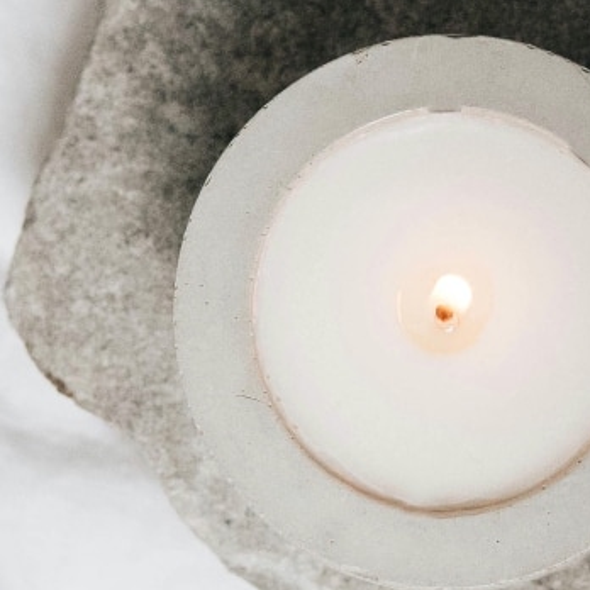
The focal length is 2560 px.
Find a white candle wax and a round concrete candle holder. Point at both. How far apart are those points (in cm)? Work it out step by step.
White candle wax: at (450, 307), depth ≈ 25.5 cm
Round concrete candle holder: at (551, 499), depth ≈ 25.1 cm
Difference across the image ≈ 2.1 cm
Depth difference = 25.5 - 25.1 = 0.4 cm
Total distance = √(difference across the image² + depth difference²) = √(2.1² + 0.4²) = 2.1 cm
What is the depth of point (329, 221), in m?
0.255
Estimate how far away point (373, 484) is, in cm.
25.3
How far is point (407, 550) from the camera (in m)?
0.250
